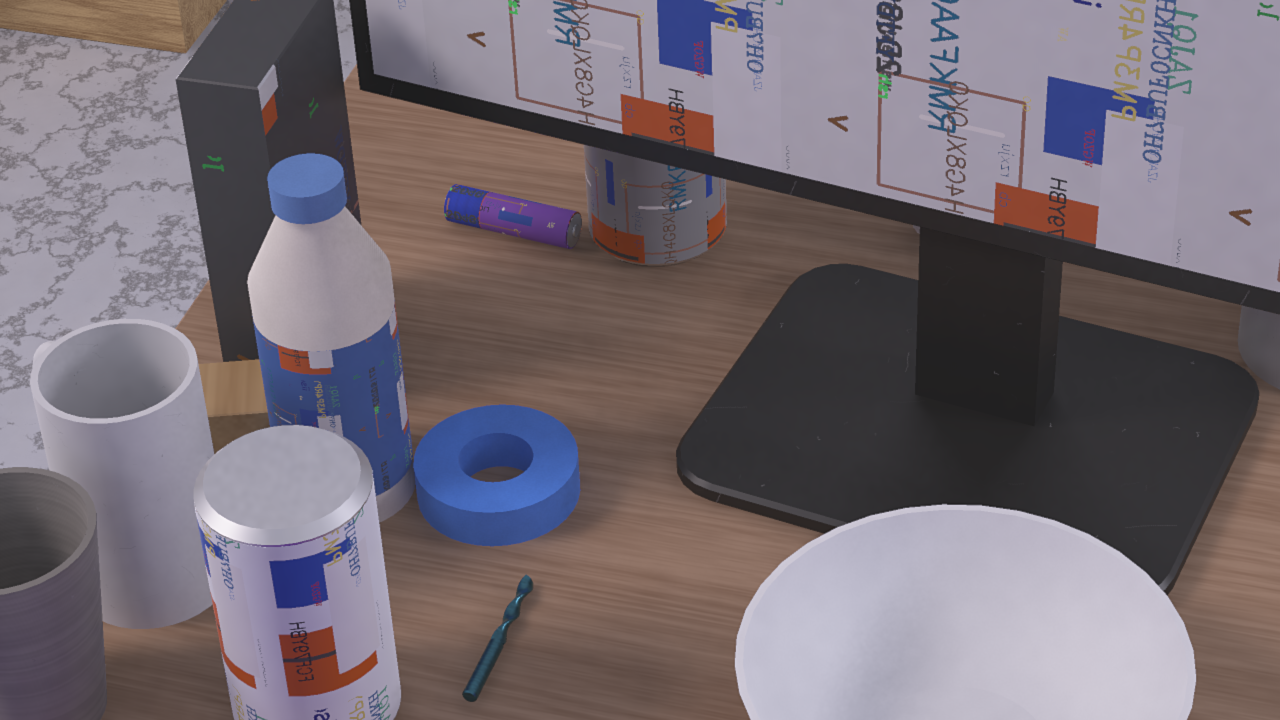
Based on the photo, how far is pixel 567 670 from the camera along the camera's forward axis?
1.12 metres

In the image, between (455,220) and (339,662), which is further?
(455,220)

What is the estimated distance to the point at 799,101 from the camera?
1.15 m

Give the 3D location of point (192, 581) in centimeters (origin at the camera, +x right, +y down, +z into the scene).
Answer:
(-18.2, 9.0, 114.4)

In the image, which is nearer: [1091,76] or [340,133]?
[1091,76]

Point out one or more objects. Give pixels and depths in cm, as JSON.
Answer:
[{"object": "mug", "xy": [132, 459], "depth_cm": 109.4}, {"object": "can", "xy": [298, 577], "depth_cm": 102.2}]

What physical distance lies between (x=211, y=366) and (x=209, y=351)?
0.07m

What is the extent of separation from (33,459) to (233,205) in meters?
1.41

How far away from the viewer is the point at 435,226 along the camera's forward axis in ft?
4.46

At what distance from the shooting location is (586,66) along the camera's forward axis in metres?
1.19

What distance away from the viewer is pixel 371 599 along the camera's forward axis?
3.454 feet

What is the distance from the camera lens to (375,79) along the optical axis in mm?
1250

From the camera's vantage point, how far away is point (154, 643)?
1.14 meters

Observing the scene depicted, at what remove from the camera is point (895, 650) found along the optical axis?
110.8 cm

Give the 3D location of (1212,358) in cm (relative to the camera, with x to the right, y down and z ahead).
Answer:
(25.3, -0.1, 124.3)

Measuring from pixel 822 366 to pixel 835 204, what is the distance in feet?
0.33

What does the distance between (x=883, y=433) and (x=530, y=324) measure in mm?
183

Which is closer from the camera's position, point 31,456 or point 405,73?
point 405,73
